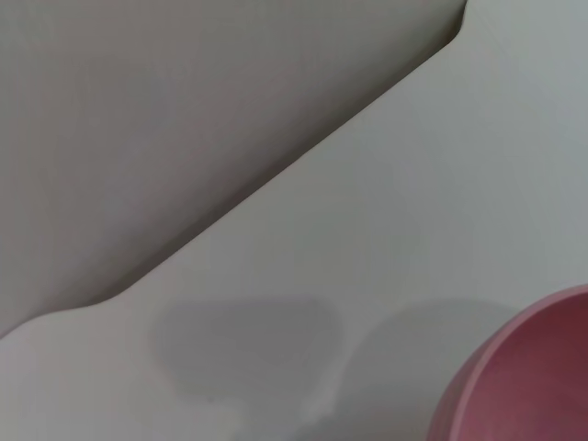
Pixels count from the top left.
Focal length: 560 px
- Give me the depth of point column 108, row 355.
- Looking through the camera, point column 108, row 355 is about 31.1cm away.
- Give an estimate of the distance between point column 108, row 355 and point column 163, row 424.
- The distance of point column 108, row 355 from point column 163, row 424 is about 5.1cm.
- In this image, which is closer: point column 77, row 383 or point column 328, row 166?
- Checking point column 77, row 383 against point column 328, row 166, the one with less depth is point column 77, row 383.
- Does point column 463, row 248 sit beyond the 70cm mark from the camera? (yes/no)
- No
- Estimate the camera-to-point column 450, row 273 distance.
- Seen from the camera, point column 450, row 273 lies at a depth of 31.9cm.
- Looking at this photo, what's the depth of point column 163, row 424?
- Point column 163, row 424 lies at roughly 28.9cm from the camera.
